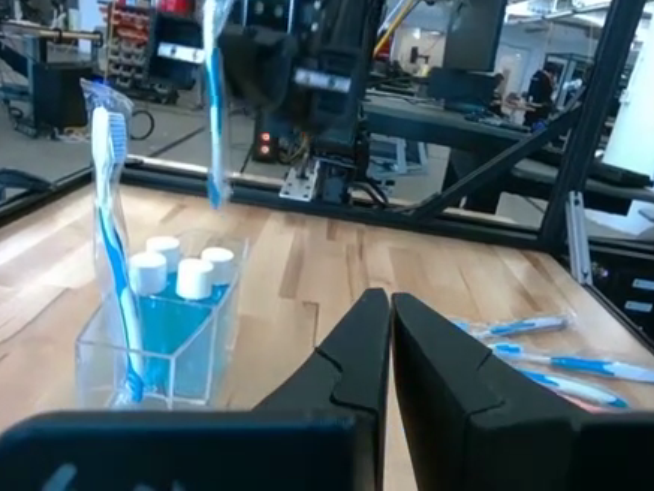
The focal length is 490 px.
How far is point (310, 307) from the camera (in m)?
0.510
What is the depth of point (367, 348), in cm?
7.7
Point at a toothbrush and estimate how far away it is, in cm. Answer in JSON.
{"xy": [605, 368], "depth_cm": 48.0}
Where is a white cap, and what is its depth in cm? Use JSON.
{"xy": [193, 288], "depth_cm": 33.2}
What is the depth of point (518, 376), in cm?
6.7
